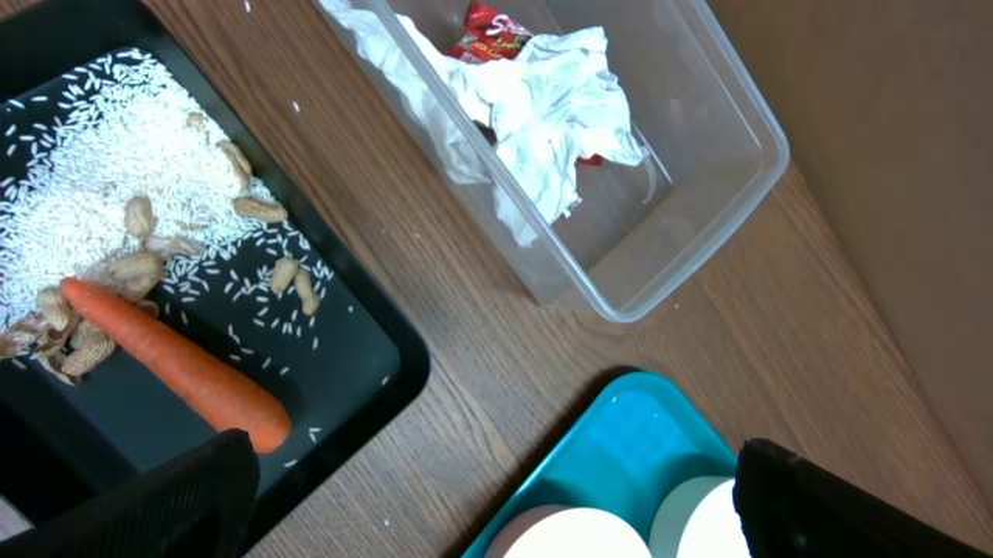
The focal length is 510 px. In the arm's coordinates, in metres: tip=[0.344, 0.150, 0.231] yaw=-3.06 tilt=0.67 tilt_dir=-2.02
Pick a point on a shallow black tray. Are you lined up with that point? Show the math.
Shallow black tray: at (365, 386)
Spot straight below the gripper: (354, 373)
Error right in the picture ≈ 0.007 m
Error up in the picture ≈ -0.009 m
Picture right, in the arm's axes = (cos(yaw), sin(yaw)) = (cos(-3.06), sin(-3.06)) = (-0.997, -0.082)
Picture up, in the arm's axes = (-sin(yaw), cos(yaw)) = (0.082, -0.997)
Move = error right * picture right + error up * picture up = 0.007 * (-0.997, -0.082) + (-0.009) * (0.082, -0.997) = (-0.008, 0.008) m
New position = tip + move = (0.344, 0.150) + (-0.008, 0.008) = (0.336, 0.158) m
Length of the move = sqrt((-0.008)^2 + 0.008^2) = 0.011 m
Lined up (within 0.02 m)? 0.011 < 0.02, so yes
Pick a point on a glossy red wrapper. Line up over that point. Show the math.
Glossy red wrapper: at (497, 24)
Spot straight below the gripper: (354, 373)
Error right in the picture ≈ 0.073 m
Error up in the picture ≈ 0.223 m
Picture right, in the arm's axes = (cos(yaw), sin(yaw)) = (cos(-3.06), sin(-3.06)) = (-0.997, -0.082)
Picture up, in the arm's axes = (-sin(yaw), cos(yaw)) = (0.082, -0.997)
Move = error right * picture right + error up * picture up = 0.073 * (-0.997, -0.082) + 0.223 * (0.082, -0.997) = (-0.054, -0.228) m
New position = tip + move = (0.344, 0.150) + (-0.054, -0.228) = (0.290, -0.078) m
Length of the move = sqrt((-0.054)^2 + (-0.228)^2) = 0.234 m
Already lined up (within 0.02 m)? 0.234 >= 0.02, so no
